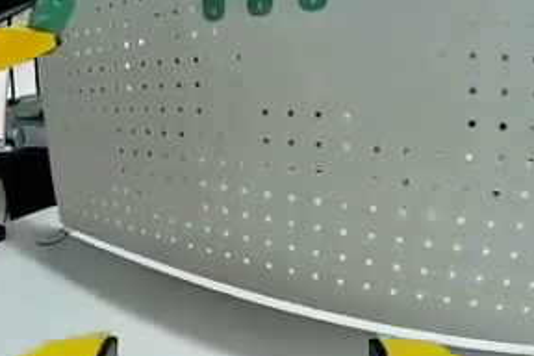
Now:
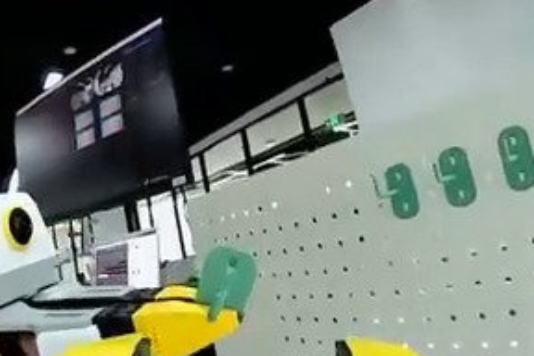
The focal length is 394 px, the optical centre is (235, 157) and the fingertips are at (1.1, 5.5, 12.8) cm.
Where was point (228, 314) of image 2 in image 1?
[49, 35]
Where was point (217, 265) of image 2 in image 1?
out of view
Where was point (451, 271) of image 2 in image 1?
[244, 71]
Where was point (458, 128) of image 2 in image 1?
out of view
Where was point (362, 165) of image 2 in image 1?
out of view
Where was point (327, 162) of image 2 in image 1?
out of view
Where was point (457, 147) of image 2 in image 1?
out of view
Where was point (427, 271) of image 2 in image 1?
[224, 69]
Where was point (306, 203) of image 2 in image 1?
[136, 3]
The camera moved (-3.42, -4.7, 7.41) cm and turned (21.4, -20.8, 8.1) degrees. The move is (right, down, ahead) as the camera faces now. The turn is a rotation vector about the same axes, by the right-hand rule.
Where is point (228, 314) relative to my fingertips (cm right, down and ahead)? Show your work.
Match in image 1: (49, 35)
Lens distortion: too large to triangulate
Estimated depth ≈ 17.3 cm
Right of the camera ≈ -0.3 cm
Down from the camera ≈ 7.3 cm
Offset = (right, down, depth) - fingertips = (-0.3, 7.3, 17.3) - (1.1, 5.5, 12.8) = (-1.4, 1.8, 4.5) cm
Is that point where the fingertips would close? no
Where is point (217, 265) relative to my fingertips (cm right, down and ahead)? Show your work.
Match in image 1: out of view, so can't triangulate
Estimated depth ≈ 18.4 cm
Right of the camera ≈ -0.9 cm
Down from the camera ≈ 5.2 cm
Offset = (right, down, depth) - fingertips = (-0.9, 5.2, 18.4) - (1.1, 5.5, 12.8) = (-2.0, -0.3, 5.6) cm
Is that point where the fingertips would close? no
